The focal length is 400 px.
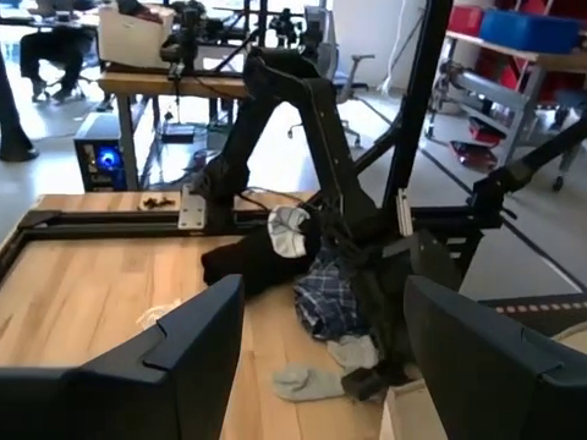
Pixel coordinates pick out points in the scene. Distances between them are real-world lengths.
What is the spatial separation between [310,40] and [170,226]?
2.158 meters

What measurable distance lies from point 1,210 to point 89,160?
0.673 metres

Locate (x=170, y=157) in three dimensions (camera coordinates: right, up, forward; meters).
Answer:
(-0.869, 0.444, 2.780)

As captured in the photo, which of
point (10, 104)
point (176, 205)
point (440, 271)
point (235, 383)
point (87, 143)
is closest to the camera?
point (440, 271)

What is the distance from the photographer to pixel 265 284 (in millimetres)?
659

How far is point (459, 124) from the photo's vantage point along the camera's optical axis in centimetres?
381.6

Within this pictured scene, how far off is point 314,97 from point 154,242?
444 mm

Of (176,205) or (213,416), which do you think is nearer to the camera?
(213,416)

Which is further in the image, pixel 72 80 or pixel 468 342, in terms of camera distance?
pixel 72 80

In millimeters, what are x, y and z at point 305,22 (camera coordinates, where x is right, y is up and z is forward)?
(76, 1326, 2664)

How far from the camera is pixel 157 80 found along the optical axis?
5.964 ft

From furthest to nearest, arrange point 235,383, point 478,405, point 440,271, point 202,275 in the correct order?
point 202,275 → point 235,383 → point 440,271 → point 478,405

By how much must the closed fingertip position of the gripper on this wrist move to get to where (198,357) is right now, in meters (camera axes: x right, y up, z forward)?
(-0.024, -0.004, -0.042)

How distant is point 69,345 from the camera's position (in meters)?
0.538

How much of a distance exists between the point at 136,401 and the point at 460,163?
3700mm

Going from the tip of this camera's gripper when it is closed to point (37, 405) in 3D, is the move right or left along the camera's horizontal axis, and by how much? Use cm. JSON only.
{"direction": "left", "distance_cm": 3.1}

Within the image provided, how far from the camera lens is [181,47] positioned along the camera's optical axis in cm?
179.4

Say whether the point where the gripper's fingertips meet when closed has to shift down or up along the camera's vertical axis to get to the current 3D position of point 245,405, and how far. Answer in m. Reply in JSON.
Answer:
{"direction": "down", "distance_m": 0.210}

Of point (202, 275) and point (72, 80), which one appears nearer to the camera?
point (202, 275)

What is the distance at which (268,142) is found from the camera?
3.479 m

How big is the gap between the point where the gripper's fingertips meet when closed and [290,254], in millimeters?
550

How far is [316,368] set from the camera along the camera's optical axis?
544 millimetres

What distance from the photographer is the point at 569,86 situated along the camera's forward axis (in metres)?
3.302

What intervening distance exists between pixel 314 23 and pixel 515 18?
137.4 centimetres

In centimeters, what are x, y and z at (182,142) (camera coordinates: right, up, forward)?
(-80.3, 56.2, 285.7)

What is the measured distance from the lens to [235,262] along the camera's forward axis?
0.630m

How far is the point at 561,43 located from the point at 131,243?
3.136 metres
